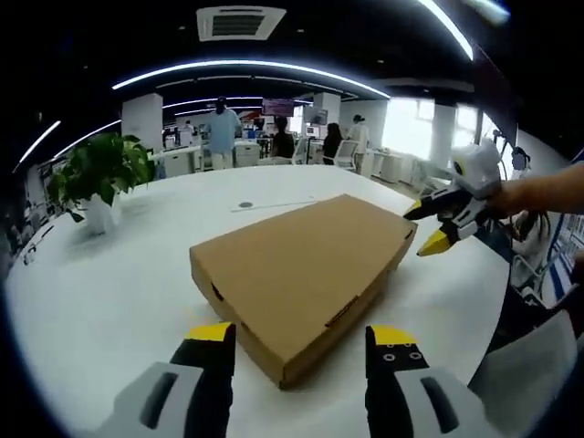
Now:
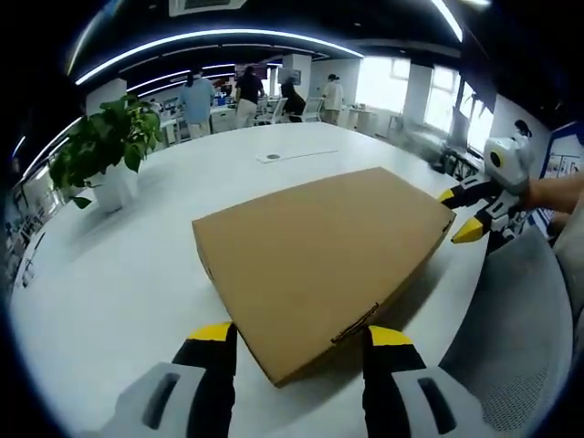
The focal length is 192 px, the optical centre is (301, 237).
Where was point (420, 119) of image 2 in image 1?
[444, 163]
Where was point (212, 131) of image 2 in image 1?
[234, 164]
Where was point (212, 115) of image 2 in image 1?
[236, 147]
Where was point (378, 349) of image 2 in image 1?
on the gripper
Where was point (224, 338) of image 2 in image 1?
on the gripper
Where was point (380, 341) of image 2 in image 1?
on the gripper
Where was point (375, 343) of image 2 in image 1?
on the gripper
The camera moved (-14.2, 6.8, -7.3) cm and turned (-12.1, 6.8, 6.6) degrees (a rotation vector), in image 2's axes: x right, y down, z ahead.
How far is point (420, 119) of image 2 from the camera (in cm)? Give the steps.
Match in image 1: (444, 163)
Lens distortion: too large to triangulate
Depth by eye ≈ 311.0 cm
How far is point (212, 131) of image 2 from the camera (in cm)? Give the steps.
Match in image 1: (234, 164)
Lens distortion: too large to triangulate
Depth by eye ≈ 236.3 cm
